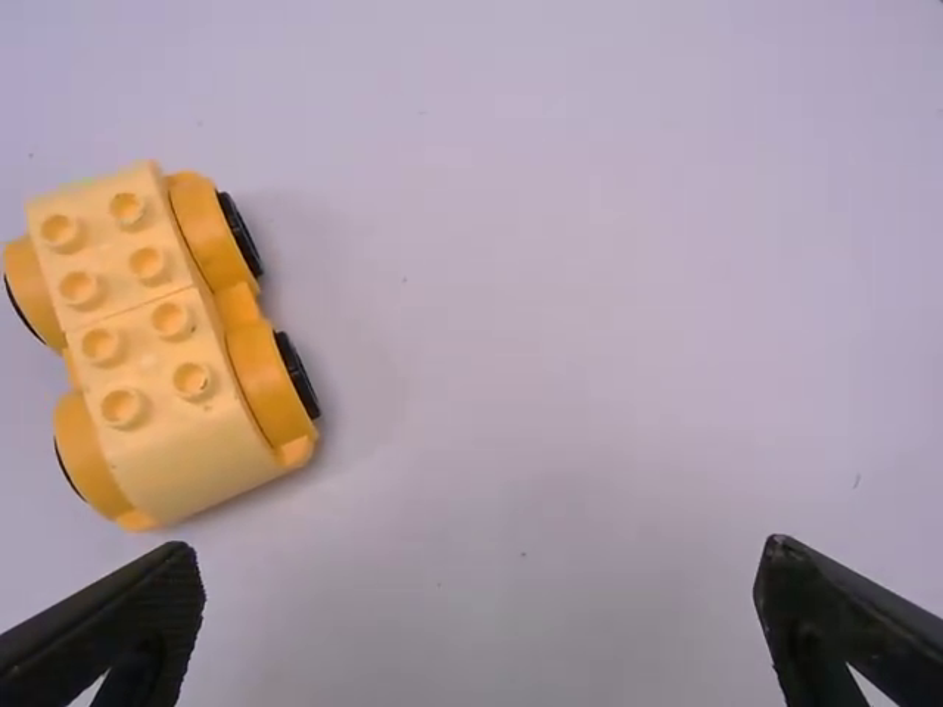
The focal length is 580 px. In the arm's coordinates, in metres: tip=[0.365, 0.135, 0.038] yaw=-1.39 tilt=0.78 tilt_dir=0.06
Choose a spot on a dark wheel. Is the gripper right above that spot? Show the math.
Dark wheel: at (289, 354)
Spot straight below the gripper: (446, 563)
Gap right in the image ≈ -0.043 m
Gap up in the image ≈ 0.053 m
Image right, in the arm's axes = (cos(yaw), sin(yaw)) = (cos(-1.39), sin(-1.39)) = (0.180, -0.984)
Image up, in the arm's axes = (-sin(yaw), cos(yaw)) = (0.984, 0.180)
Move = gap right × image right + gap up × image up = -0.043 × (0.180, -0.984) + 0.053 × (0.984, 0.180) = (0.044, 0.052) m
Target = tip + move = (0.365, 0.135) + (0.044, 0.052) = (0.409, 0.187) m
Distance to move = √(0.044² + 0.052²) = 0.068 m
Lined up (within 0.02 m)? 0.068 ≥ 0.02, so no
